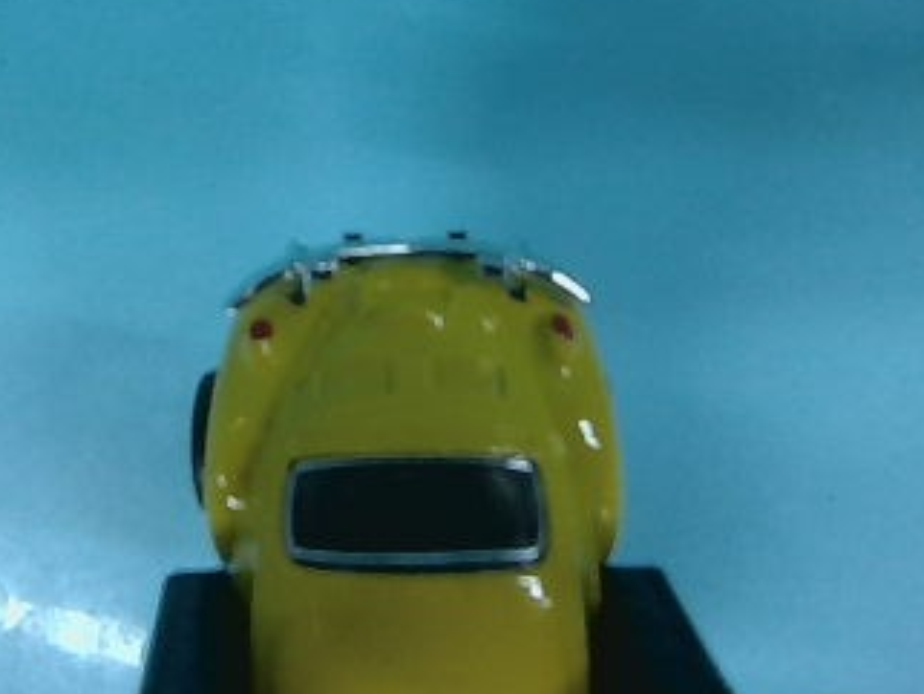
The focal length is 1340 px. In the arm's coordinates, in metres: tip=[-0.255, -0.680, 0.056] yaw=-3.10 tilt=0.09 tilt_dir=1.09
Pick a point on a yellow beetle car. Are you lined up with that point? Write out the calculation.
Yellow beetle car: pixel (407, 597)
Going straight down, the gripper lands at: (413, 649)
Offset right in the picture ≈ -0.001 m
Offset up in the picture ≈ 0.017 m
Picture right, in the arm's axes = (cos(yaw), sin(yaw)) = (cos(-3.10), sin(-3.10)) = (-0.999, -0.042)
Picture up, in the arm's axes = (-sin(yaw), cos(yaw)) = (0.042, -0.999)
Move = offset right · picture right + offset up · picture up = -0.001 · (-0.999, -0.042) + 0.017 · (0.042, -0.999) = (0.002, -0.017) m
Target = tip + move = (-0.255, -0.680) + (0.002, -0.017) = (-0.253, -0.697) m
Length of the move = √(0.002² + (-0.017)²) = 0.017 m
Lined up (within 0.02 m)? 0.017 < 0.02, so yes
